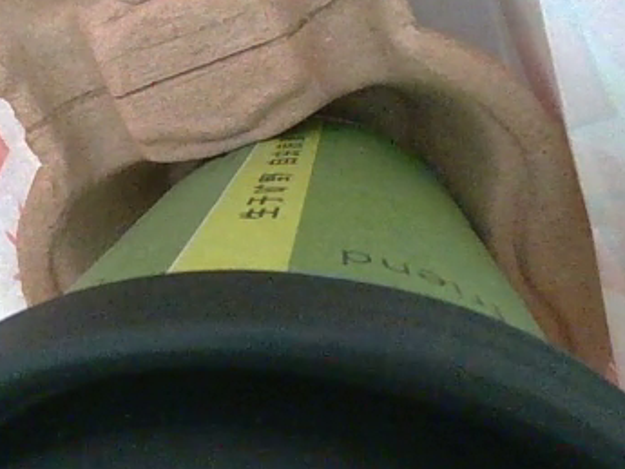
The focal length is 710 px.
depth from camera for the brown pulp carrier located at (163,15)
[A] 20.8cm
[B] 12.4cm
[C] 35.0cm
B
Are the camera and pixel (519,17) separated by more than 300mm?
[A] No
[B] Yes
A
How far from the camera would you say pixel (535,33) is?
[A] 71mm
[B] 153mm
B
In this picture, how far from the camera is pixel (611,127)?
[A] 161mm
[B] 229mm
A
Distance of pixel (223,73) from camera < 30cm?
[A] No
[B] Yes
B
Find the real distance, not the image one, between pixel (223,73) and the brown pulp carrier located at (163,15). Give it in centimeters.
1.5cm
